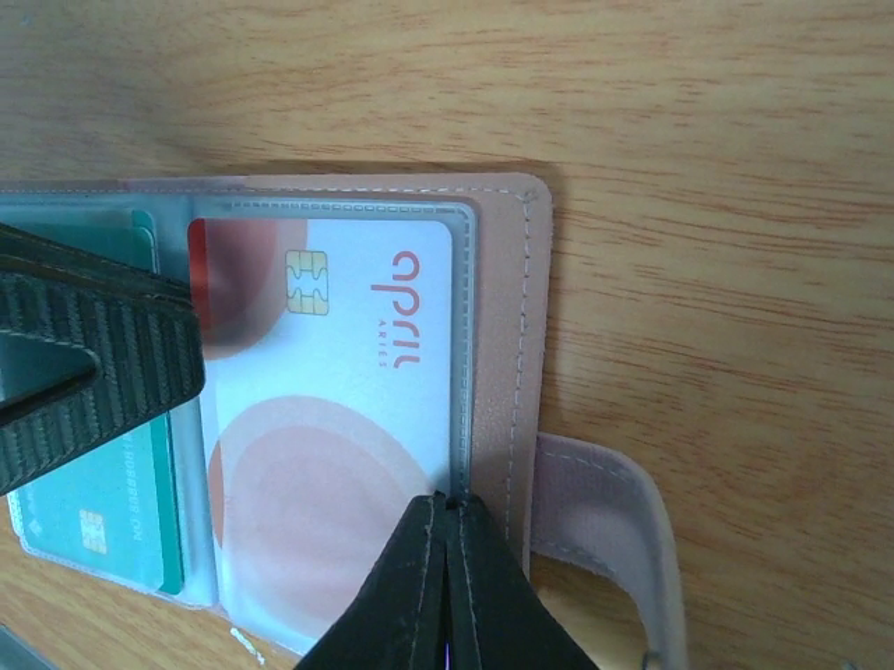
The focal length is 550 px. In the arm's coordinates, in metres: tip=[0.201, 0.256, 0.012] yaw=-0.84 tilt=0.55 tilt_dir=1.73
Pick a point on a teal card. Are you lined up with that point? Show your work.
Teal card: at (113, 518)
Where the gripper would land: (446, 525)
Offset right in the picture ≈ -0.079 m
Offset up in the picture ≈ -0.012 m
Picture right, in the arm's axes = (cos(yaw), sin(yaw)) = (cos(-0.84), sin(-0.84)) = (0.667, -0.745)
Picture up, in the arm's axes = (-sin(yaw), cos(yaw)) = (0.745, 0.667)
Move = offset right * picture right + offset up * picture up = -0.079 * (0.667, -0.745) + (-0.012) * (0.745, 0.667) = (-0.062, 0.051) m
Target = tip + move = (0.201, 0.256) + (-0.062, 0.051) = (0.139, 0.307) m
Distance to move = sqrt((-0.062)^2 + 0.051^2) = 0.080 m
Lined up (within 0.02 m)? 0.080 >= 0.02, so no
